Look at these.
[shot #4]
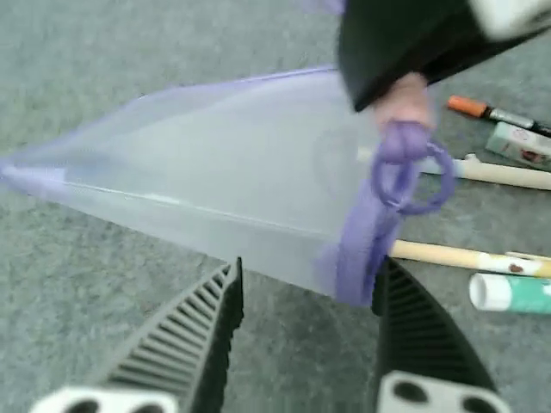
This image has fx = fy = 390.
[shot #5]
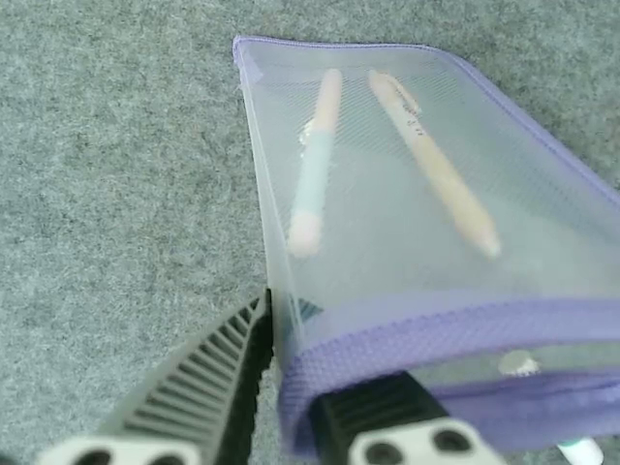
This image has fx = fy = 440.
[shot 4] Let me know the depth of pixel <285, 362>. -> Around 20.2 cm.
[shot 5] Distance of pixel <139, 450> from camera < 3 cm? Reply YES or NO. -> NO
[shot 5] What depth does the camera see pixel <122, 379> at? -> Close to 25.7 cm.
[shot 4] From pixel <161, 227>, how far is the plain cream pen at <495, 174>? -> About 22.3 cm, straight-line.
